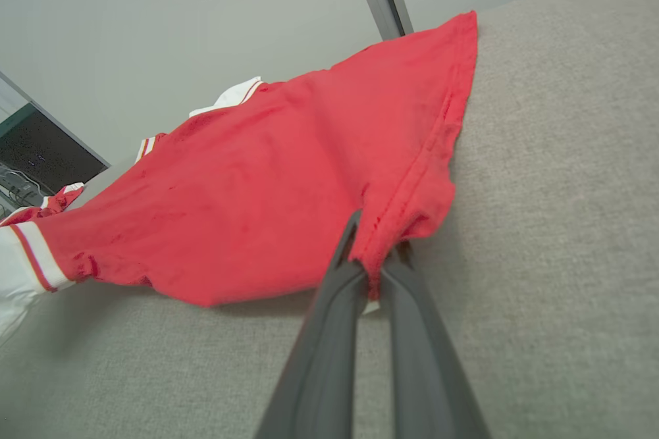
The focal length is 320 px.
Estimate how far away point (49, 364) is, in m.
0.23
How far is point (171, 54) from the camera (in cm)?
72.5
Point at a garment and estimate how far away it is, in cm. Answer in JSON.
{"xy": [212, 227], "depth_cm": 22.5}
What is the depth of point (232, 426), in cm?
14.3
